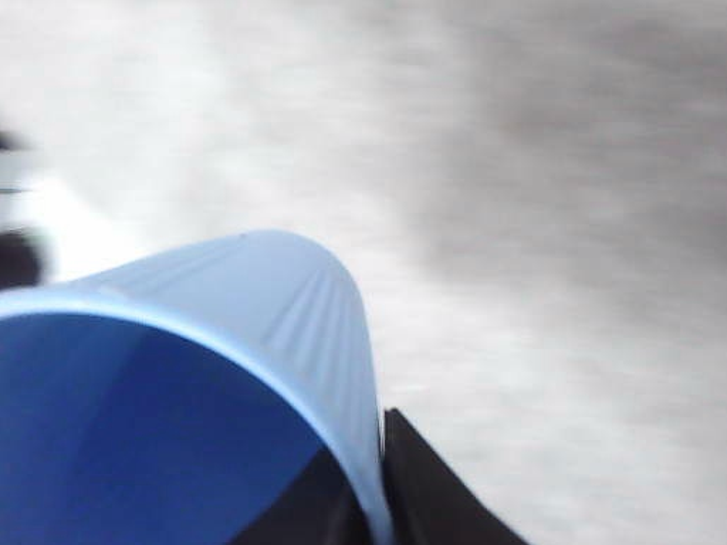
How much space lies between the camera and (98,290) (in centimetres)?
8.4

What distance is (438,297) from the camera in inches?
10.04

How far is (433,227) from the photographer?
25.5 centimetres

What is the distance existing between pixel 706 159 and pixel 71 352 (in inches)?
7.03

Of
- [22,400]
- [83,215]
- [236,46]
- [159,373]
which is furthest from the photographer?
[83,215]

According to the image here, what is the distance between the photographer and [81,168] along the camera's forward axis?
1.471ft

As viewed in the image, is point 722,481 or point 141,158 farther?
point 141,158

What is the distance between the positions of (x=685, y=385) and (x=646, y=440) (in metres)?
0.022

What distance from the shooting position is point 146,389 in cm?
16.9

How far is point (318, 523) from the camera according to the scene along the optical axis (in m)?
0.083

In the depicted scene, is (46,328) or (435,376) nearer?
(46,328)

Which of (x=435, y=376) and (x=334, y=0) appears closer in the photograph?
(x=435, y=376)

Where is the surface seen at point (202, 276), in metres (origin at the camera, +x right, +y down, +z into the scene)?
(-0.032, 0.001, 0.130)

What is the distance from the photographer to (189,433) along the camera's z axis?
0.171m

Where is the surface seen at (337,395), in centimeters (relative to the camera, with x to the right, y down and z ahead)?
(-0.4, 1.9, 9.7)

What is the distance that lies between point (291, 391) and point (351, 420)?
0.019 m

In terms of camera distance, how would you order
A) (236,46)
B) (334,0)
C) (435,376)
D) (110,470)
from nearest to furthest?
(110,470), (435,376), (334,0), (236,46)

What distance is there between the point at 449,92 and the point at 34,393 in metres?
0.179

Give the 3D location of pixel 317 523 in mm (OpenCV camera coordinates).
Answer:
(-6, 33, 83)

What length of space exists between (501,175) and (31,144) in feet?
1.339

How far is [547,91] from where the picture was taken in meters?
0.221

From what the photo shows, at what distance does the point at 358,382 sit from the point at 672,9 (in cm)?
15.0

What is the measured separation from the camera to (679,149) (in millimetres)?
194
